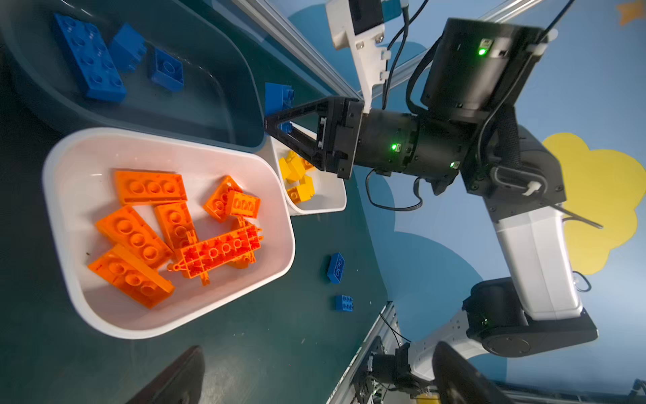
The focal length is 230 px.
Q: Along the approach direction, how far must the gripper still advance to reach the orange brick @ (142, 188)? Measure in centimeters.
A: Around 17.0 centimeters to go.
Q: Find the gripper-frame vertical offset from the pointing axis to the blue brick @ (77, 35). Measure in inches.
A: It's 5.4 inches up.
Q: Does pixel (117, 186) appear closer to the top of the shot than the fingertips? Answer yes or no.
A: Yes.
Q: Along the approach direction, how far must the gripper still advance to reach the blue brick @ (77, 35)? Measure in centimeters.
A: Around 20.1 centimeters to go.
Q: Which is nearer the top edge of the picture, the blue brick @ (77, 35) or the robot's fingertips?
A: The blue brick @ (77, 35) is nearer the top of the picture than the robot's fingertips.
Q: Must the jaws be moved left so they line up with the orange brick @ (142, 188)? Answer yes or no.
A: Yes
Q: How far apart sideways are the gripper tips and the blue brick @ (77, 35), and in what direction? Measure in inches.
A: Maybe 8.5 inches to the left.
